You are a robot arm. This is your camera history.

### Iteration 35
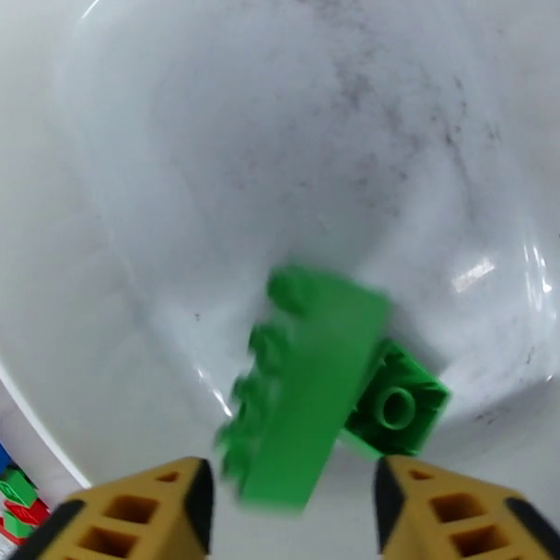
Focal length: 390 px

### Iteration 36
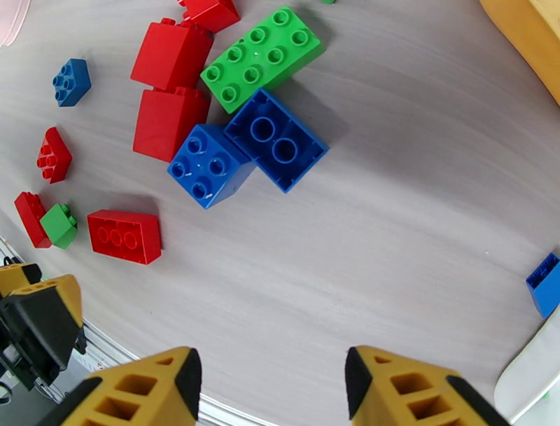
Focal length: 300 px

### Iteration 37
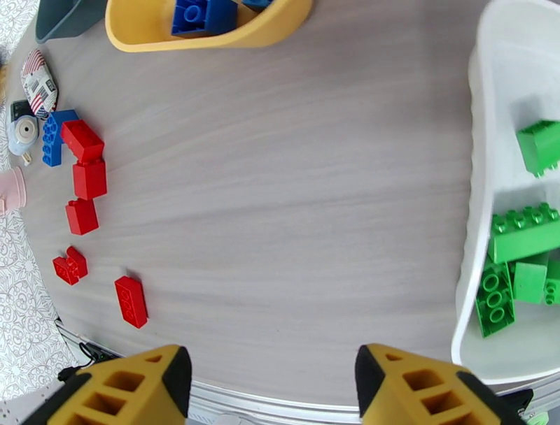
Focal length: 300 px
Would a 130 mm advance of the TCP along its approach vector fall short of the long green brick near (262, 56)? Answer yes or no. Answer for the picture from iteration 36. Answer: No.
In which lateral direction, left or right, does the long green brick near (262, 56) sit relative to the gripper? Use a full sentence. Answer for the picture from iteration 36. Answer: With the gripper as reference, the long green brick near (262, 56) sits to the left.
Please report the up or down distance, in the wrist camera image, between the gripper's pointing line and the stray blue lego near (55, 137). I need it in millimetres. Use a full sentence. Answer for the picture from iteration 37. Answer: Seen from the wrist camera, the stray blue lego near (55, 137) sits off the gripper axis vertically, at 43 mm up.
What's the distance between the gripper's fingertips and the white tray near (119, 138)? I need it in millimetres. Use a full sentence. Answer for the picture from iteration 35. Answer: The distance separating the white tray near (119, 138) from the fingertips is 119 mm.
